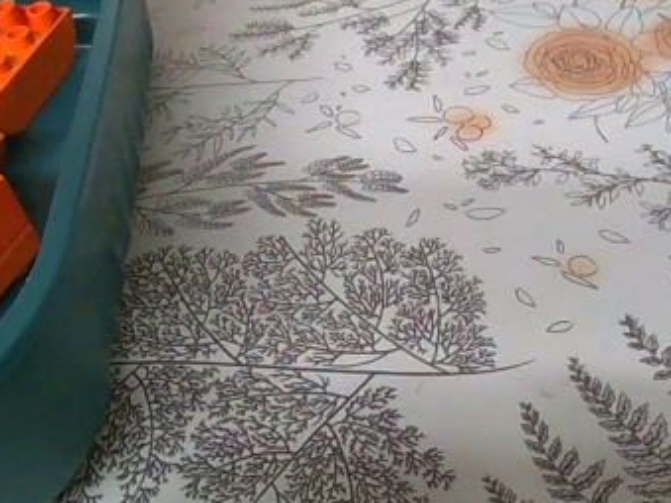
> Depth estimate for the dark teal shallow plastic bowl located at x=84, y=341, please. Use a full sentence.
Measured from the camera, the dark teal shallow plastic bowl located at x=84, y=341 is 16.6 cm away.
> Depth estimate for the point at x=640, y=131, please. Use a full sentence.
Measured from the camera, the point at x=640, y=131 is 24.4 cm away.
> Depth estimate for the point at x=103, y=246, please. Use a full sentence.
Measured from the camera, the point at x=103, y=246 is 18.5 cm away.
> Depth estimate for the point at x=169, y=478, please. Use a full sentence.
Measured from the camera, the point at x=169, y=478 is 18.4 cm away.
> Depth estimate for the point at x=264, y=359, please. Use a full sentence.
Measured from the camera, the point at x=264, y=359 is 20.3 cm away.
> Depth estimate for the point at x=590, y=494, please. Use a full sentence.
Measured from the camera, the point at x=590, y=494 is 17.3 cm away.
